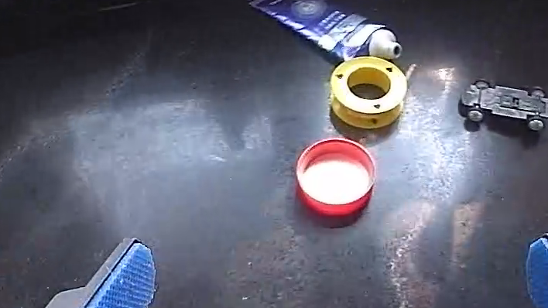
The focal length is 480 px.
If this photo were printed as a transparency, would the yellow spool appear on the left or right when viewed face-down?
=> left
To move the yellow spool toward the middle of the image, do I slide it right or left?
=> left
